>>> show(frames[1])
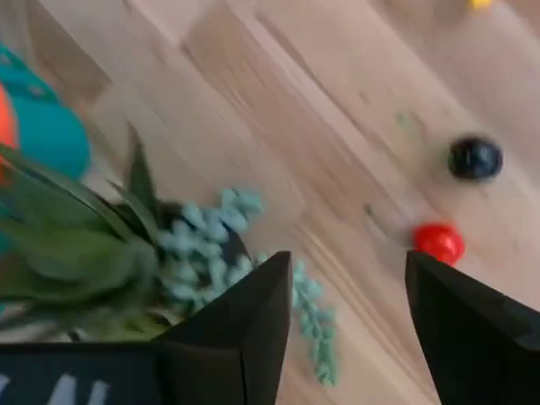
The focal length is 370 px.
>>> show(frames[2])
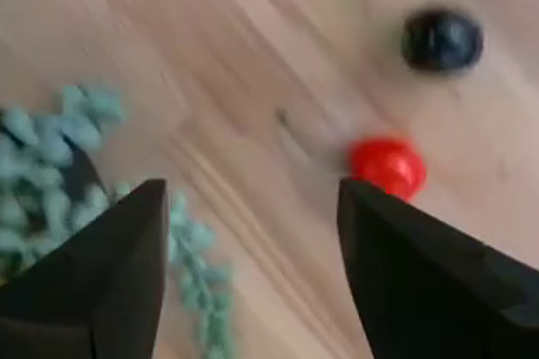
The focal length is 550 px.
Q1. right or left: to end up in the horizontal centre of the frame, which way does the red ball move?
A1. Left.

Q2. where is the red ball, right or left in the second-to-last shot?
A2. Right.

